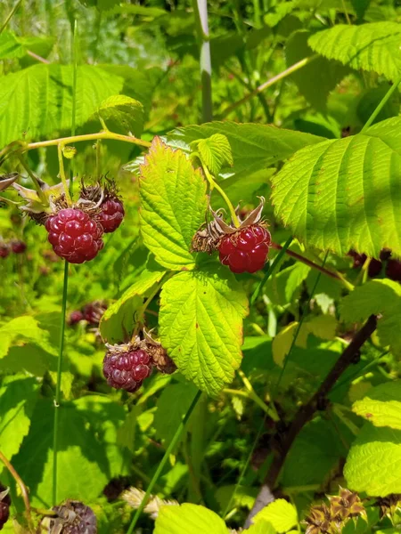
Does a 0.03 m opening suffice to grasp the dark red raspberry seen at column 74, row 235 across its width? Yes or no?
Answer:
Yes.
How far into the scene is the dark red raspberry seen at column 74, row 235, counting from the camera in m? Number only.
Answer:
0.247
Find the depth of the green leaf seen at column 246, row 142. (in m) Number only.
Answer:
0.285
